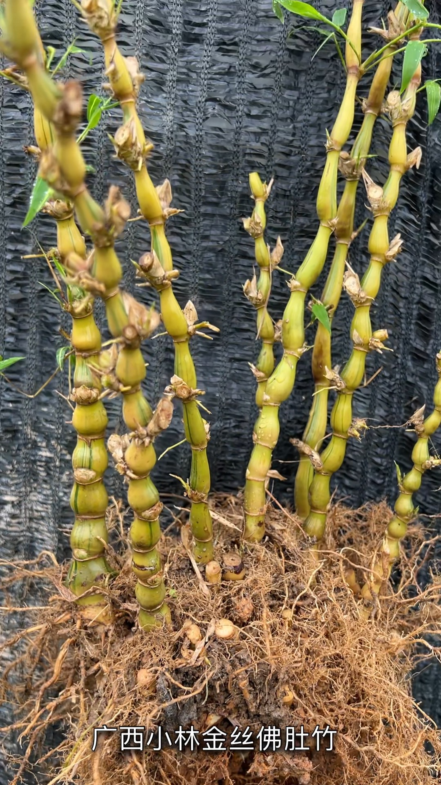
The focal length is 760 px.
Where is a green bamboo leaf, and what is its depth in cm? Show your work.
Location: (411, 61)
Opposite edges: (401, 92), (419, 41)
Span in pixels = sqrt((419 - 401)^2 + (92 - 41)^2) = 54 px
Real span: about 4.2 cm
Distance = focal length * real span / span in pixels = 760 * 4.2 / 54 = 59.1 cm
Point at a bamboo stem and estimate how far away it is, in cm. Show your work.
Location: (85, 422)
Opposite edges: (38, 35), (100, 619)
Span in pixels = sqrt((100 - 38)^2 + (619 - 35)^2) = 587 px
Real span: about 50.3 cm
Distance = focal length * real span / span in pixels = 760 * 50.3 / 587 = 65.1 cm
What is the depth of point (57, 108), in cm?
42.4
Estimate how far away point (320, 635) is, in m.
0.662
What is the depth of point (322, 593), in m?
0.695
